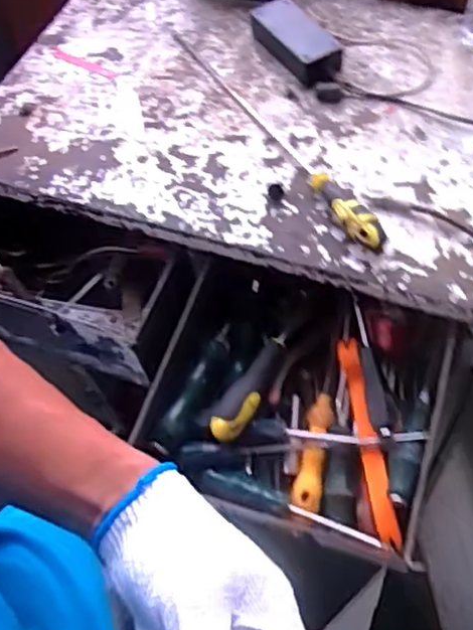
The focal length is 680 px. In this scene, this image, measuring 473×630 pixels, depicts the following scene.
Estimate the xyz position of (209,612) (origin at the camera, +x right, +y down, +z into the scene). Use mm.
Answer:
(-10, 140, 351)

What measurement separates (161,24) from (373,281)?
0.430 meters

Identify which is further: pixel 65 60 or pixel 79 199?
pixel 65 60

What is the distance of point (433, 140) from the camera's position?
26.95 inches

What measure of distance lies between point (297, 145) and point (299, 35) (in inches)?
5.59

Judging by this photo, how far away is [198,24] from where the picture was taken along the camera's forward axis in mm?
796

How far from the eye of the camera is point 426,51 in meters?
0.745

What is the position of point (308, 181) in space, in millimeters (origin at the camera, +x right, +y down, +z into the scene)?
(74, -136, 666)

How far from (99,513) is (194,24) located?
0.605 m

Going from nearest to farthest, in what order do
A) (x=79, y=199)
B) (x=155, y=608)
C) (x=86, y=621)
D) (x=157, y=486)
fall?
1. (x=155, y=608)
2. (x=157, y=486)
3. (x=86, y=621)
4. (x=79, y=199)

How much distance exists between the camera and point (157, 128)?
72.3 centimetres

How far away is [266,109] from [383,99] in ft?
0.431

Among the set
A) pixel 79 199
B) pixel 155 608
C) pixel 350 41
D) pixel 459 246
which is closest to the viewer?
pixel 155 608

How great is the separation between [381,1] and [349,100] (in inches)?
7.12

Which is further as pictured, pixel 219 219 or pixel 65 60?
pixel 65 60

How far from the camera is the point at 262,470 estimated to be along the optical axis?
0.683m

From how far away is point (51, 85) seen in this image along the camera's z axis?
764 millimetres

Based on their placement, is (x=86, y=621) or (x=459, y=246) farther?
(x=459, y=246)

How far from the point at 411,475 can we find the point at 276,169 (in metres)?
0.322

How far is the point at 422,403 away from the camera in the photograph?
2.112 feet

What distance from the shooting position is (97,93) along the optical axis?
0.753 meters

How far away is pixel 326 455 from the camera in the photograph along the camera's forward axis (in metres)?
0.665

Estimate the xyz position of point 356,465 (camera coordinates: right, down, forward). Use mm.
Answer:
(117, 139, 658)
